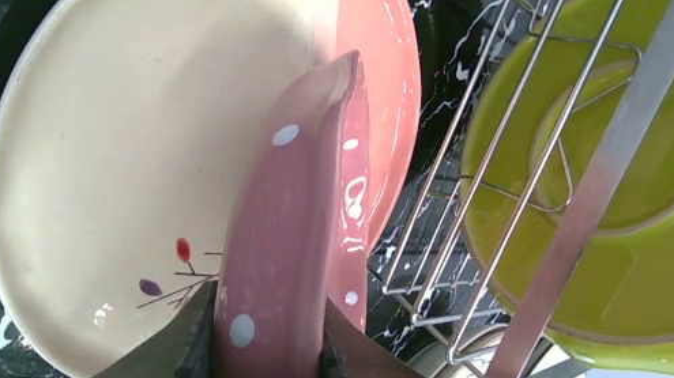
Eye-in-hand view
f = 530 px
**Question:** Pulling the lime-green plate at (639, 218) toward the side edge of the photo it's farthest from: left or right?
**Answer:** left

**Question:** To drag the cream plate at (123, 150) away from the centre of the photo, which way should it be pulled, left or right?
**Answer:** left

